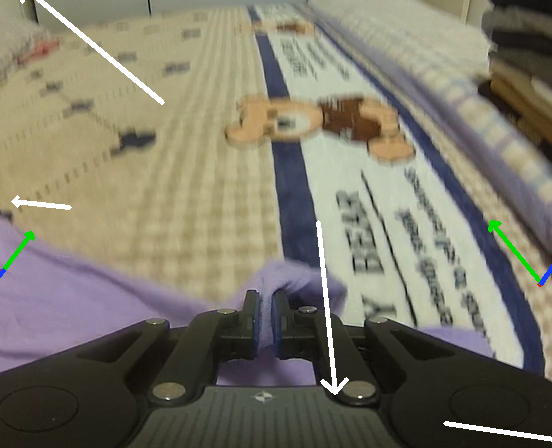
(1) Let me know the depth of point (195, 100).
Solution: Around 46.4 cm.
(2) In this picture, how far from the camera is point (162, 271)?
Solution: Around 24.9 cm.
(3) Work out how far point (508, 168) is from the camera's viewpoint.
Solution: Around 29.7 cm.
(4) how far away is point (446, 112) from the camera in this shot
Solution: Around 39.4 cm.
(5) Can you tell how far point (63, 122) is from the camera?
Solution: Around 42.9 cm.
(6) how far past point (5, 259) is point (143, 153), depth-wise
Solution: Around 12.8 cm.
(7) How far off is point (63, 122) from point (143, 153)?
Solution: Around 21.4 cm.
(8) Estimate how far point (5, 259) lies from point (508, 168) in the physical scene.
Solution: Around 55.1 cm.
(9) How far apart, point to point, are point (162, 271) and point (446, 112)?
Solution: Around 41.7 cm.
